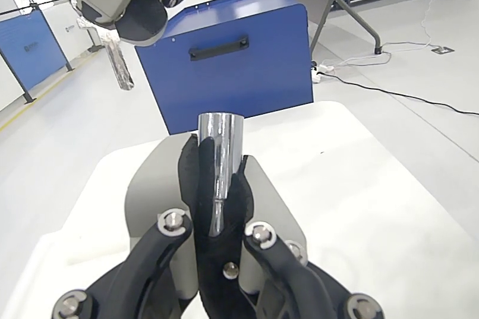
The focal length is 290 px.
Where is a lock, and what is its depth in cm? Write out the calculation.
Pixel: (217, 164)
Edge pixels: (217, 235), (221, 112)
Size in pixels = sqrt((221 - 217)^2 + (235 - 112)^2) = 123 px
Actual size: about 5.1 cm
Depth = focal length * actual size / size in pixels = 290 * 5.1 / 123 = 12.0 cm
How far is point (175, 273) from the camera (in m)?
0.088
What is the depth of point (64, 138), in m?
2.525
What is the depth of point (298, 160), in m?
0.513
